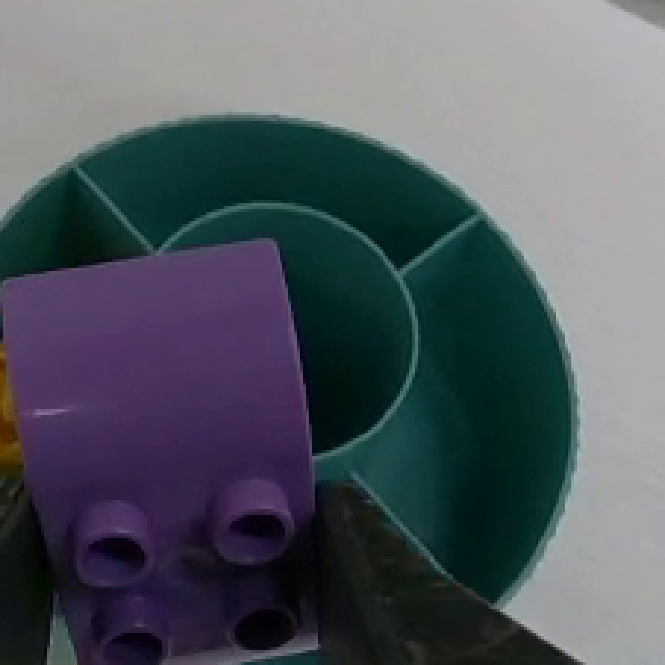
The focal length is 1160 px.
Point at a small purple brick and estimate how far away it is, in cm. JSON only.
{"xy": [154, 369], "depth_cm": 12.7}
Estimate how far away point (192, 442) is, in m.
0.129
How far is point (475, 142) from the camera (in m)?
0.420
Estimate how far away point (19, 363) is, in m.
0.127
